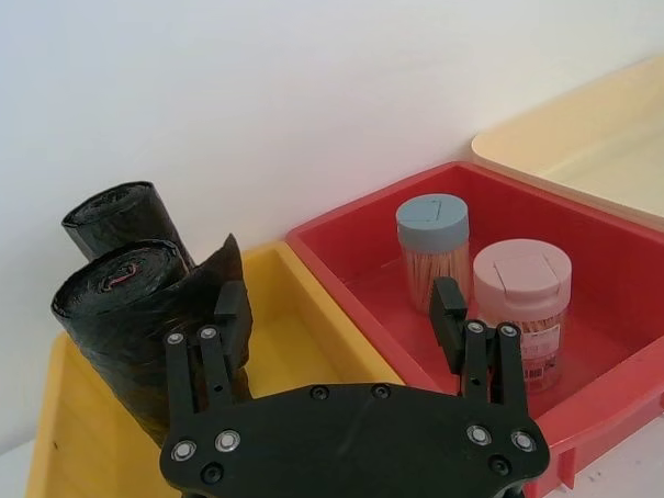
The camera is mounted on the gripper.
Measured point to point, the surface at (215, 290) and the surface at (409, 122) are 28.0 centimeters apart.
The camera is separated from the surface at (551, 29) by 43.8 centimeters.
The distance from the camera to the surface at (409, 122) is 38.8 centimeters.
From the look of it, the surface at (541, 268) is 21.9 centimeters from the camera.
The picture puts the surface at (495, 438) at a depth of 10.4 centimeters.
